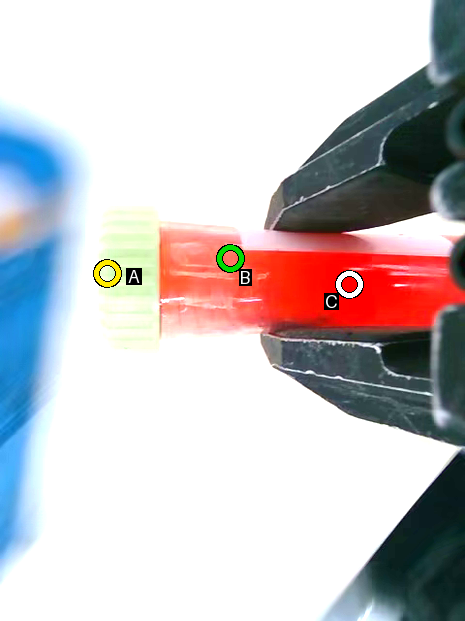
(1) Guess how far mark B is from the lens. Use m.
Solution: 0.082
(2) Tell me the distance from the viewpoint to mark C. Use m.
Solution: 0.087
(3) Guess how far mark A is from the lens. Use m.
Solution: 0.077
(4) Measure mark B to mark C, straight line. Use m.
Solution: 0.028
